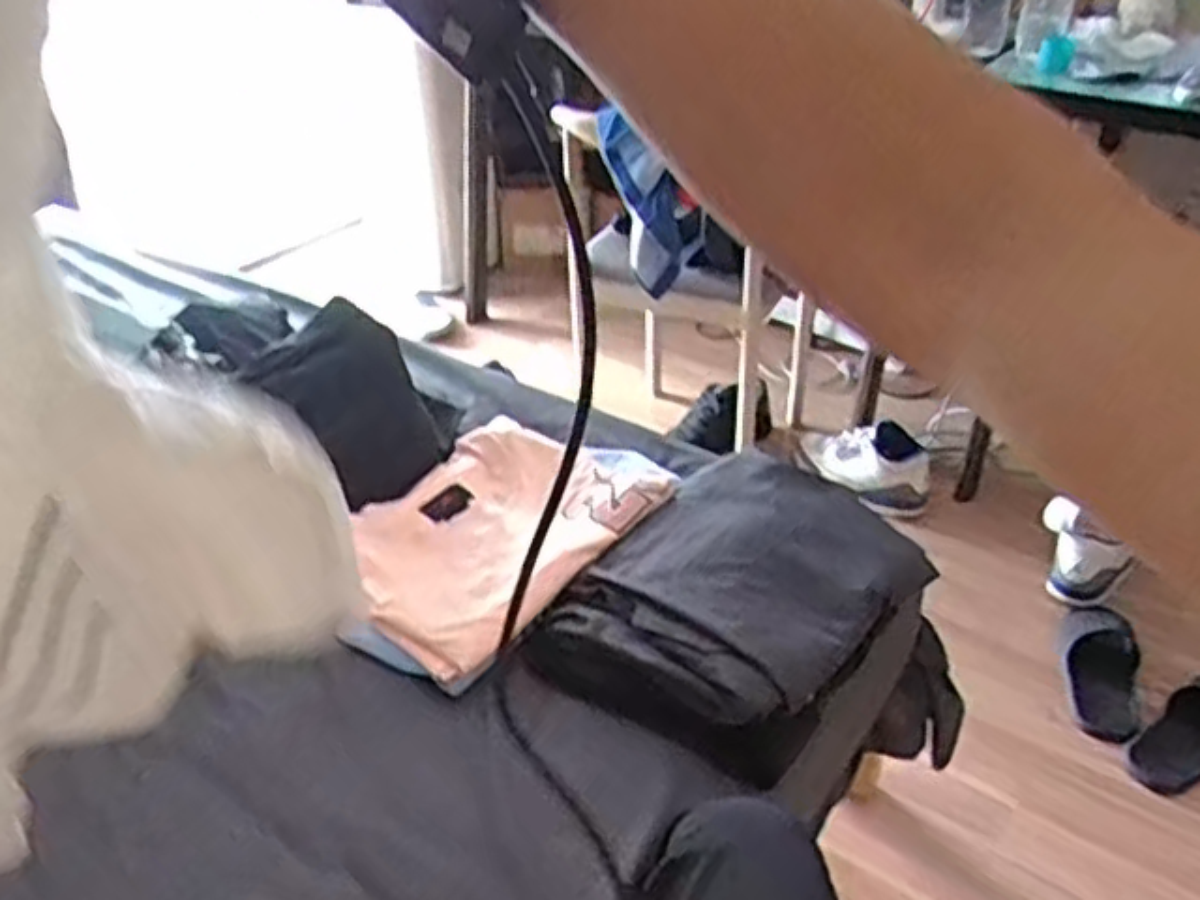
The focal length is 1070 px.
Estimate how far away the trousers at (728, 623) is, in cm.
103.4
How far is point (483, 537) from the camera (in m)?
1.111
